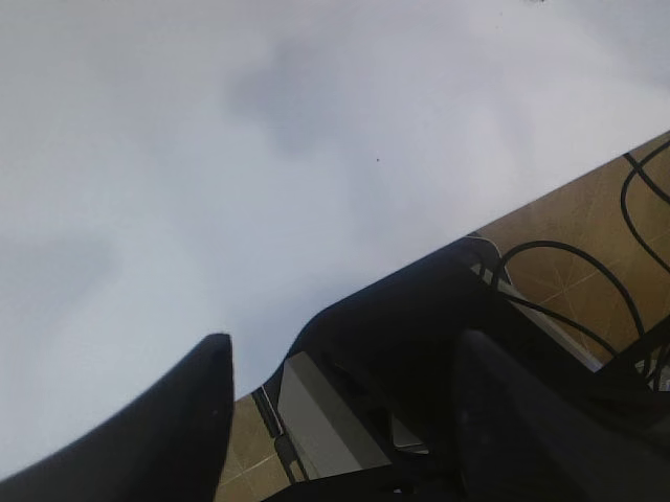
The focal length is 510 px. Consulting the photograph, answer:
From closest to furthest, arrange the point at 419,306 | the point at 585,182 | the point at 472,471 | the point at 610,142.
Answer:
the point at 472,471
the point at 610,142
the point at 419,306
the point at 585,182

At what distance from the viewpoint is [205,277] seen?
0.303m

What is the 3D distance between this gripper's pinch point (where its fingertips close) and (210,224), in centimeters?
20.1

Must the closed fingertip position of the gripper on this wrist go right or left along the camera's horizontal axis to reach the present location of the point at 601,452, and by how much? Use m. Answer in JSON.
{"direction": "right", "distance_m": 0.035}

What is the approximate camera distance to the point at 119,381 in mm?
293

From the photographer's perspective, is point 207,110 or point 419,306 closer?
point 207,110

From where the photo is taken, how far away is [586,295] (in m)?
1.257

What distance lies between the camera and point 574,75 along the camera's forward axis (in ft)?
1.180

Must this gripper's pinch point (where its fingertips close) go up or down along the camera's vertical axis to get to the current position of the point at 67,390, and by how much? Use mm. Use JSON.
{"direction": "down", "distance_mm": 55}

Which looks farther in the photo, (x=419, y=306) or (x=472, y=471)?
(x=419, y=306)

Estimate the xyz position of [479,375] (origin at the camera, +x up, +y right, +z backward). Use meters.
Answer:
(-0.028, 0.029, -0.102)

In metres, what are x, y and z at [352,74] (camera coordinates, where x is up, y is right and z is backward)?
(0.099, 0.011, -0.322)

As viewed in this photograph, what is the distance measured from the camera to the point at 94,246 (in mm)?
288

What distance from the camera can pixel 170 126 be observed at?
297 millimetres

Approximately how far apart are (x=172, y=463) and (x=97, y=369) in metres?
0.239

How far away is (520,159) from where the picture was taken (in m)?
0.351

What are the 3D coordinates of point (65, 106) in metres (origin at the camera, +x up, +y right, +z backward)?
(0.070, -0.147, -0.284)

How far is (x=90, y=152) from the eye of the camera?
287 mm

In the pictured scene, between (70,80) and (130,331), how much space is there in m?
0.142

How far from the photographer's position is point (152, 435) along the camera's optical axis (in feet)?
0.253

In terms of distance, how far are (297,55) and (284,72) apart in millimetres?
13

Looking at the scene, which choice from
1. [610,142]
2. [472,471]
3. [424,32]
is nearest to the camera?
[472,471]

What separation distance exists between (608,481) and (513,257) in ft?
3.946

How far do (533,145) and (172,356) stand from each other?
26.9cm

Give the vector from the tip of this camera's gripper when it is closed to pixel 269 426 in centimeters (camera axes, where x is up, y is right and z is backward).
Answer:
(-31.3, -12.0, -80.9)

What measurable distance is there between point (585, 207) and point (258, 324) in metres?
1.139

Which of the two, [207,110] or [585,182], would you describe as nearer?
[207,110]
